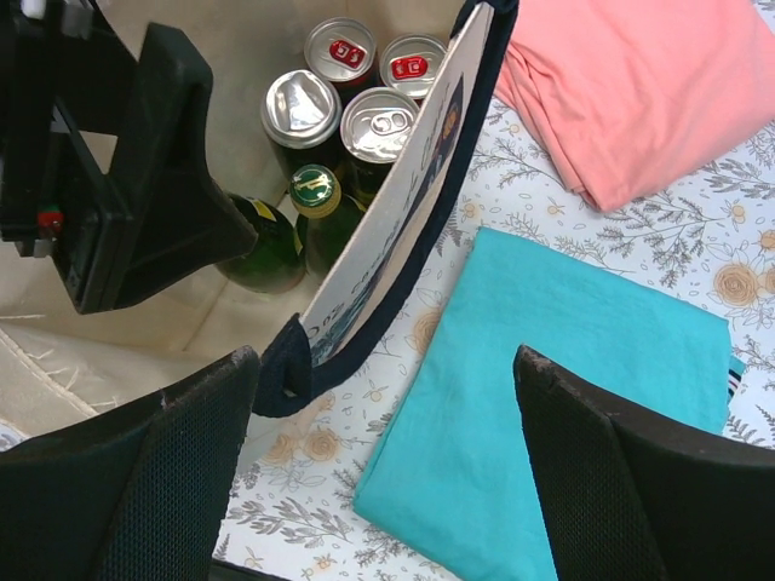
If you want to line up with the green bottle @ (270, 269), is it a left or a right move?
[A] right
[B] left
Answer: [B]
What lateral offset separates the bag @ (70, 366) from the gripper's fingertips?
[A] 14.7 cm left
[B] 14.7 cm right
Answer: [A]
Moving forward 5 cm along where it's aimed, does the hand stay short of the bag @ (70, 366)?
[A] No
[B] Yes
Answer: [A]
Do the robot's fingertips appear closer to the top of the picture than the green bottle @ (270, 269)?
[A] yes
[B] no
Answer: [B]
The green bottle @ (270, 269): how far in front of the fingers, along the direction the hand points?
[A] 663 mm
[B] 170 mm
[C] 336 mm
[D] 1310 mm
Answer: [B]
